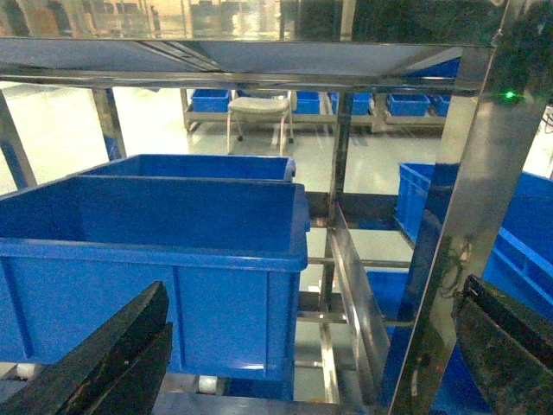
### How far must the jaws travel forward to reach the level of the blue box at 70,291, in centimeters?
22.0 cm.

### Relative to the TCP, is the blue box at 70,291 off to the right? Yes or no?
No.

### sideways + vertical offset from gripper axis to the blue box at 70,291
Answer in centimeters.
Left 24.6 cm, then down 20.3 cm.

